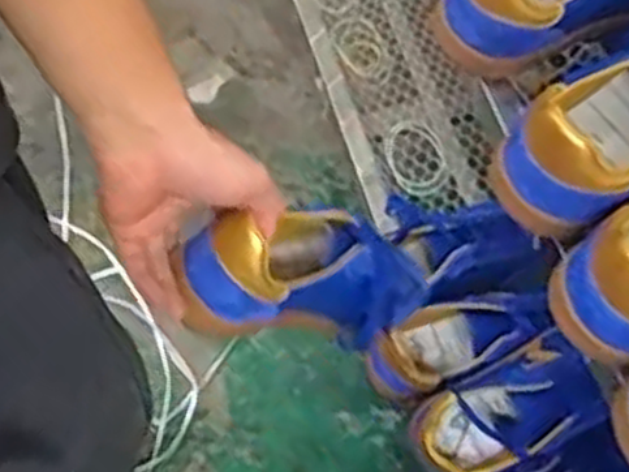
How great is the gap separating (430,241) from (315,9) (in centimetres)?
34.7

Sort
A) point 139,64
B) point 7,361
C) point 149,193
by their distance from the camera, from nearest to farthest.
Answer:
point 7,361 → point 139,64 → point 149,193

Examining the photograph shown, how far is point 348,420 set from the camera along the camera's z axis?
1.05m

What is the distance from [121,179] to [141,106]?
5.2 cm

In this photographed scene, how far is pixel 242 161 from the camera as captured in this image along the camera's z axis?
0.56 m

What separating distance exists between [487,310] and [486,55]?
1.077ft

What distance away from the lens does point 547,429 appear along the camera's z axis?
81.5 cm

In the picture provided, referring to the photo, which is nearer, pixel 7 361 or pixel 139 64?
pixel 7 361

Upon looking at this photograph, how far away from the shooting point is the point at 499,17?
58.2cm

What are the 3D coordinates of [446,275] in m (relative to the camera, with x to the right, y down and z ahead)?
(0.118, 0.034, 0.888)

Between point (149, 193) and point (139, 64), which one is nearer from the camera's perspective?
point (139, 64)

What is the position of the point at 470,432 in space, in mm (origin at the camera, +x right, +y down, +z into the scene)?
(132, 165, 852)

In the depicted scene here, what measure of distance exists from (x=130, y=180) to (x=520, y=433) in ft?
1.42

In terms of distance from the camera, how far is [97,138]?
1.710ft

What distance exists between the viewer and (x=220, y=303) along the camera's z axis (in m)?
0.62

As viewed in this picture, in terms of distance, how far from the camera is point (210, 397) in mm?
1036

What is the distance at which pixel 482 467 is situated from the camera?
2.663 ft

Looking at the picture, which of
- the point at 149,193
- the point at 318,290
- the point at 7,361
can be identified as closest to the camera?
the point at 7,361

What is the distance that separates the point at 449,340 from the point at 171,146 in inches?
18.88

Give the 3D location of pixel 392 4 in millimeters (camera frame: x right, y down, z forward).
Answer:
(90, -268, 1117)

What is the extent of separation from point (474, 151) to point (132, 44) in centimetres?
61.4

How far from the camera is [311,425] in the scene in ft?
3.42
